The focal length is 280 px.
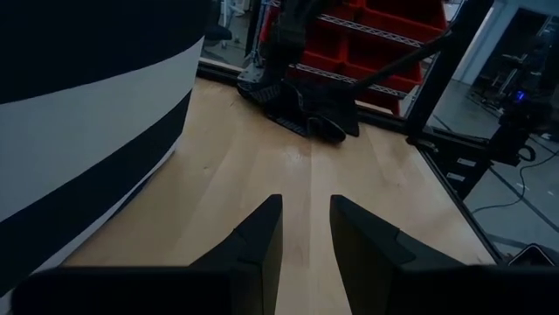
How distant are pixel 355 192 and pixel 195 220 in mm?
229

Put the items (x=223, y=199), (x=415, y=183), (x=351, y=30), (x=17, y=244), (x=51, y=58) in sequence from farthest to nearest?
(x=351, y=30) → (x=415, y=183) → (x=223, y=199) → (x=17, y=244) → (x=51, y=58)

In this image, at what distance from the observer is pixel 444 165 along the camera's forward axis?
68.9 centimetres

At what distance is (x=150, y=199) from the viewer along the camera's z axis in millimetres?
294

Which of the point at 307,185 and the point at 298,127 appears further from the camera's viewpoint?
the point at 298,127

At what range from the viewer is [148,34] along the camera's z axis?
178 mm

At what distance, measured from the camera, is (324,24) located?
1.888 m

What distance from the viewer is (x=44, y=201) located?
0.155 metres

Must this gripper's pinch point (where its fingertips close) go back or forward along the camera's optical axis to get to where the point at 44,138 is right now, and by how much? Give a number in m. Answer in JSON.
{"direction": "forward", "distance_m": 0.023}

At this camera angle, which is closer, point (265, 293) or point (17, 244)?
point (265, 293)

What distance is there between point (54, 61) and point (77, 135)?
0.048m

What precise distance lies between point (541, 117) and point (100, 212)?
79.1 centimetres

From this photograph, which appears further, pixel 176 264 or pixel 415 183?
pixel 415 183

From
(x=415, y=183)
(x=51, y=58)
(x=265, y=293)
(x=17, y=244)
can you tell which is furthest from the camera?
(x=415, y=183)

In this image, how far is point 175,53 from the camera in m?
0.230

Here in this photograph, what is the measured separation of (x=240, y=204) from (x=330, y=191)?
0.135 meters

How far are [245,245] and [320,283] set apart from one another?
221 millimetres

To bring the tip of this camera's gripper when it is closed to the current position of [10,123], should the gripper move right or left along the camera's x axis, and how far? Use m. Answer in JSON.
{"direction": "left", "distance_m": 0.119}

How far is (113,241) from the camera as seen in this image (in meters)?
0.241

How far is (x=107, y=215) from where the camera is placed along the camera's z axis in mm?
249

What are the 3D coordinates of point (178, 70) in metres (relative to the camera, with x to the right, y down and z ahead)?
(-0.092, -0.080, 0.250)

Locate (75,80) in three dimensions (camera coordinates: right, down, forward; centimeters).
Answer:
(-9.9, -3.8, 13.4)

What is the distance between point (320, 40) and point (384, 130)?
1.495 m

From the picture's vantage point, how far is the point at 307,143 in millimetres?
497

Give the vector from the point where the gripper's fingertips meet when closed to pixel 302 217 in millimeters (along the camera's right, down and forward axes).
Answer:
(14, 48, 223)

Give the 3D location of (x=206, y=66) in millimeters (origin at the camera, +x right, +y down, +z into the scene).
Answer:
(-190, -236, 709)

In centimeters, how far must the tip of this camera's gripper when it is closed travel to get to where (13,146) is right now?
12.7
